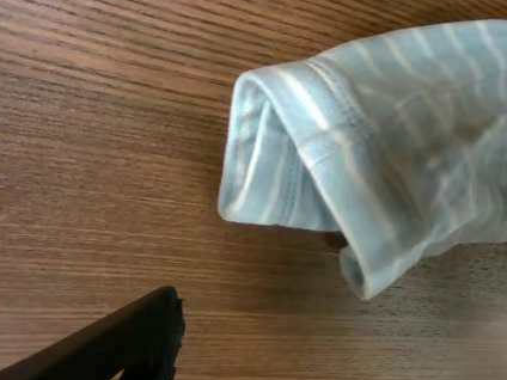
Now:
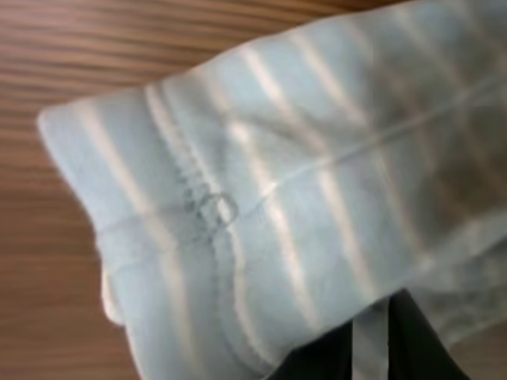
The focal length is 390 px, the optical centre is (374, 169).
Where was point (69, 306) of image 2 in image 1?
[172, 199]
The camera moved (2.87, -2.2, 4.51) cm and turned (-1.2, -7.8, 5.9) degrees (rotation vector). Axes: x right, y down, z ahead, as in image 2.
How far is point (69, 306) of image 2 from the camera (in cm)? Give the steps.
Same point in image 1: (172, 199)
Lens distortion: small
With the camera's turn undone = (172, 199) rotated by (1.2, 7.8, -5.9) degrees = (239, 206)
Parallax in x = 239 − 69 = 170 px
Pixels from centre = 239 − 374 = -135 px
Depth = (focal length × move right − pixels from centre × move ahead) ÷ parallax = (390 × 2.87 − (-135) × 4.51) ÷ 170 = (1119.3 − (-608.85)) ÷ 170 = 1728.15 ÷ 170 = 10.2 cm
